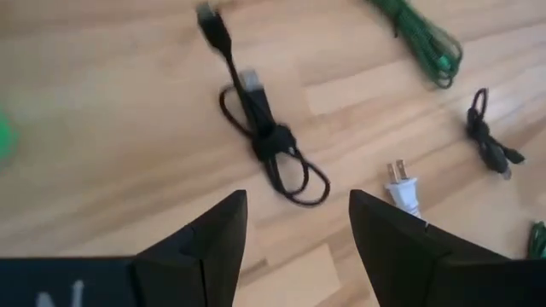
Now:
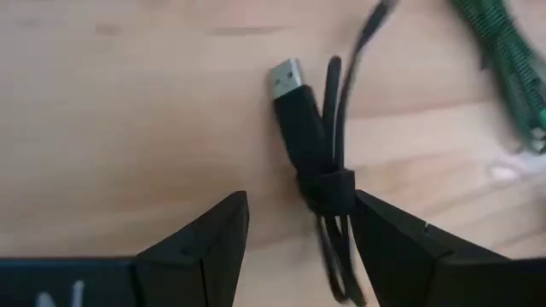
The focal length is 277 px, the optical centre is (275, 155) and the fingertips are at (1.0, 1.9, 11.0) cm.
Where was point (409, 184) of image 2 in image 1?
[357, 121]
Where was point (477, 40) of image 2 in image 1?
[387, 17]
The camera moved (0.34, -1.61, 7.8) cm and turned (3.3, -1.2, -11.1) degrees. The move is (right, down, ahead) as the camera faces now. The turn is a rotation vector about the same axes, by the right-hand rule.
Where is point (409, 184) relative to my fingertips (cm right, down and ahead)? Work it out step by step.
Match in image 1: (357, 121)
Lens distortion: small
Without the rotation = (357, 121) rotated by (-3.3, 1.2, 11.1) degrees = (366, 154)
Parallax in x = 366 - 409 = -43 px
Pixels from centre = 366 - 275 = 91 px
Depth = (focal length * move right - pixels from centre * move ahead) / parallax = (277 * 0.34 - 91 * 7.8) / (-43) = (94.18 - 709.8) / (-43) = -615.62 / (-43) = 14.3 cm
Right of the camera = (x - centre x) * depth / focal length = (409 - 275) * 14.3 / 277 = 6.9 cm
Down from the camera = (y - centre y) * depth / focal length = (184 - 155) * 14.3 / 277 = 1.5 cm
From the fingertips = (right, down, depth) - fingertips = (6.9, 1.5, 14.3) - (1.0, 1.9, 11.0) = (5.9, -0.4, 3.3) cm
Is that point where the fingertips would close? no
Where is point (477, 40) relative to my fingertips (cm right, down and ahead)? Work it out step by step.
Match in image 1: (387, 17)
Lens distortion: small
Without the rotation = (387, 17) rotated by (-3.3, 1.2, 11.1) degrees = (414, 59)
Parallax in x = 414 - 477 = -63 px
Pixels from centre = 414 - 275 = 139 px
Depth = (focal length * move right - pixels from centre * move ahead) / parallax = (277 * 0.34 - 139 * 7.8) / (-63) = (94.18 - 1084.2) / (-63) = -990.02 / (-63) = 15.7 cm
Right of the camera: about 11.6 cm
Down from the camera: about -6.6 cm
From the fingertips = (right, down, depth) - fingertips = (11.6, -6.6, 15.7) - (1.0, 1.9, 11.0) = (10.6, -8.5, 4.7) cm
Is that point where the fingertips would close? no
